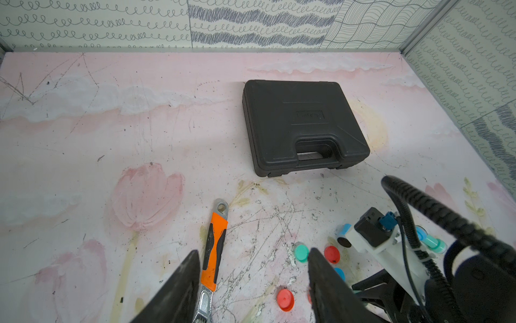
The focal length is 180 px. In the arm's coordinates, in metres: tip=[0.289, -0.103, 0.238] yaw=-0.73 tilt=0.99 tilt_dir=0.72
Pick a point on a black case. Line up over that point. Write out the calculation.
Black case: at (300, 118)
Spot straight below the gripper: (228, 263)
Gap right in the image: about 0.119 m
Gap up in the image: about 0.233 m
Image right, in the arm's axes = (cos(yaw), sin(yaw)) = (cos(-0.73), sin(-0.73)) = (0.745, -0.667)
Image up, in the arm's axes = (-sin(yaw), cos(yaw)) = (0.667, 0.745)
Move = gap right * image right + gap up * image up = 0.119 * (0.745, -0.667) + 0.233 * (0.667, 0.745) = (0.244, 0.094) m
Goal = tip + move = (0.289, -0.103) + (0.244, 0.094) = (0.533, -0.009) m
Length of the move = sqrt(0.244^2 + 0.094^2) = 0.261 m
Lined up to begin with (within 0.02 m)? 0.261 >= 0.02, so no
